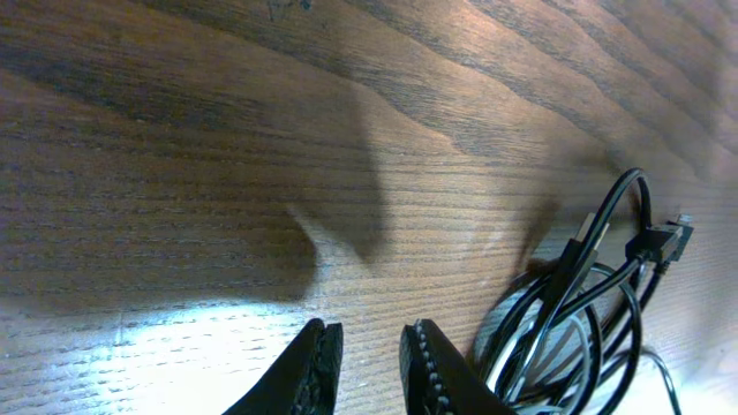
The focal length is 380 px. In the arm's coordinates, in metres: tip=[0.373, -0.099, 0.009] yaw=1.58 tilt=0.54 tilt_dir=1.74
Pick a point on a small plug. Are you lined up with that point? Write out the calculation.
Small plug: at (663, 241)
Spot straight below the gripper: (336, 302)
Error right in the image ≈ 0.149 m
Error up in the image ≈ -0.007 m, ignoring height (the point only appears above the landing spot because of the viewpoint)
Image right, in the arm's axes = (cos(yaw), sin(yaw)) = (cos(1.58), sin(1.58)) = (-0.009, 1.000)
Image up, in the arm's axes = (-sin(yaw), cos(yaw)) = (-1.000, -0.009)
Move = error right × image right + error up × image up = 0.149 × (-0.009, 1.000) + (-0.007) × (-1.000, -0.009) = (0.006, 0.149) m
Goal = tip + move = (0.373, -0.099) + (0.006, 0.149) = (0.379, 0.050) m
Length of the move = √(0.006² + 0.149²) = 0.149 m
Lined up (within 0.02 m)? 0.149 ≥ 0.02, so no
